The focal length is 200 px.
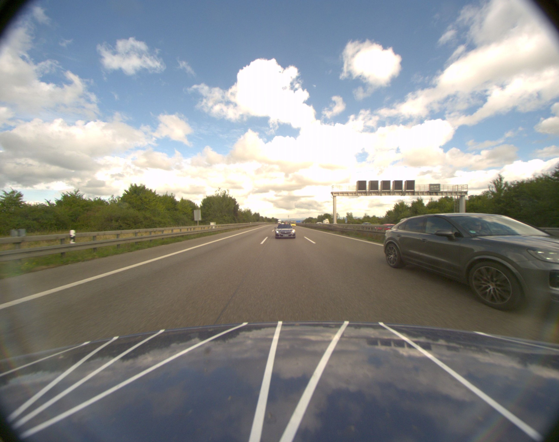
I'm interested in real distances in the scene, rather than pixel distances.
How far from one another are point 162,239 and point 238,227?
86.0 feet

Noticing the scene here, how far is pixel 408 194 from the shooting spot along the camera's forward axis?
3116 cm

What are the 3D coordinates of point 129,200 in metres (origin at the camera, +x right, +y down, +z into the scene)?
(-20.53, -3.08, 26.69)

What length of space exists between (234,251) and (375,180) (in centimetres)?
2737

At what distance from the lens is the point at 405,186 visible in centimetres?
3082

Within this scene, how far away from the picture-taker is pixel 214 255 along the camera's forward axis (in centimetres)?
977

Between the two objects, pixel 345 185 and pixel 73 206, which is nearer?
pixel 345 185

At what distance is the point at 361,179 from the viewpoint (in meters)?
30.7

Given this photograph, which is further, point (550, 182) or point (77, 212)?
point (77, 212)

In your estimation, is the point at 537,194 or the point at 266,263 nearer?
the point at 266,263

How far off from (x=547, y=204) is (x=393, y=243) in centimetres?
3440

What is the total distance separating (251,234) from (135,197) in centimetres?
1776

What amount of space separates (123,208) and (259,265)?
2539 centimetres

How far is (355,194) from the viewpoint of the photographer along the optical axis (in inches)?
1227

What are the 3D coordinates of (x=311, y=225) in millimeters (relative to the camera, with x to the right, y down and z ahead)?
(7567, 605, 47890)

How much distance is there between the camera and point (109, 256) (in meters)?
9.39

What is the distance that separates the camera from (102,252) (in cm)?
992

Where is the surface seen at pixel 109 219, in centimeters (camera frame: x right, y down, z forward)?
(-1976, -40, 2267)

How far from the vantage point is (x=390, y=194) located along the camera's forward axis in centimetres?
3120

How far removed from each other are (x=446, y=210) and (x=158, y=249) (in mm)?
55852

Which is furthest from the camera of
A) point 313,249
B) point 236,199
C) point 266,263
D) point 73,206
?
point 236,199

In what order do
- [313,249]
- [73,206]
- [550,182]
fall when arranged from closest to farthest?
[313,249]
[550,182]
[73,206]

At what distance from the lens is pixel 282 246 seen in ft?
42.7
